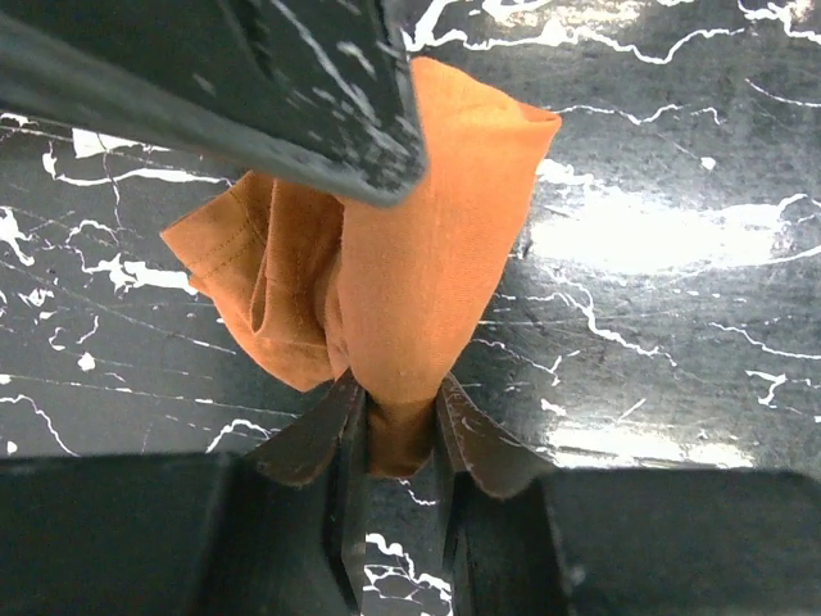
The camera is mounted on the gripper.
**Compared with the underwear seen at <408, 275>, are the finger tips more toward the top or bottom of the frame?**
bottom

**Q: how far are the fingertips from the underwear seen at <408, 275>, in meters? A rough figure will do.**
0.05 meters

